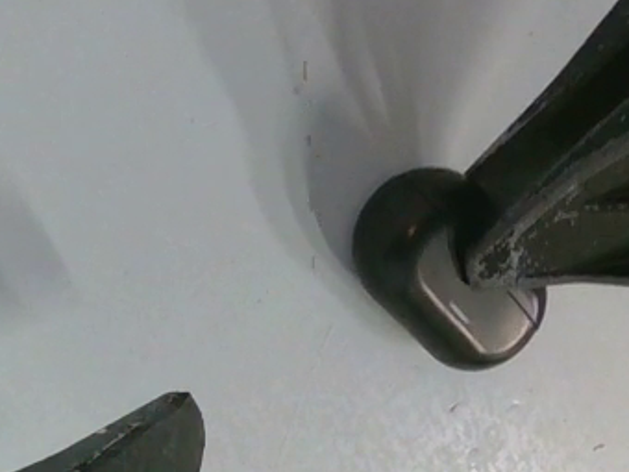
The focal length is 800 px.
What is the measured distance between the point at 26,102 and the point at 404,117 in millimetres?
97

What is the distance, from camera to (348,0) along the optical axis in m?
0.203

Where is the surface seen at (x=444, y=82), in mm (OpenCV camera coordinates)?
(37, -43, 225)

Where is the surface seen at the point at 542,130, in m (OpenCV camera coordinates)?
(0.058, -0.027, 0.198)

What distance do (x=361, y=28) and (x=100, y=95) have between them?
2.78 inches

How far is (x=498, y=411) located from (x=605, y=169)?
108mm

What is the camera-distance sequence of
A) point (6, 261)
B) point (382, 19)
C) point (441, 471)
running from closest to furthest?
point (6, 261)
point (382, 19)
point (441, 471)

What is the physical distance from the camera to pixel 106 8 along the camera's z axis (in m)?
0.168

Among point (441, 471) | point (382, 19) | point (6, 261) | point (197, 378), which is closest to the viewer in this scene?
point (6, 261)

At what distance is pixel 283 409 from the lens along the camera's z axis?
0.200 m

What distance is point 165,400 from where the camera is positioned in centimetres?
14.0

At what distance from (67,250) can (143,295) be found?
1.9 centimetres

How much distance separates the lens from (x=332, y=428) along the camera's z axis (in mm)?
210

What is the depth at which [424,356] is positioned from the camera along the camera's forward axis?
22.9 cm

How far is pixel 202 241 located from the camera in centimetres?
18.4

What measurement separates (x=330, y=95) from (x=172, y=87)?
0.137 ft

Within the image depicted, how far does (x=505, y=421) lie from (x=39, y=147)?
0.167m

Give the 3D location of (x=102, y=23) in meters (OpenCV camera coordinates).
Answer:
(-0.040, -0.041, 0.168)

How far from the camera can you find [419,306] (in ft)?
0.654

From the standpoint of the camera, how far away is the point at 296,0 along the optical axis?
0.194m

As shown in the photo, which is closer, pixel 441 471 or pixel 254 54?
pixel 254 54

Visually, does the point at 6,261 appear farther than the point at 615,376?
No

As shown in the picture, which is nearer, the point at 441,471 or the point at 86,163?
the point at 86,163
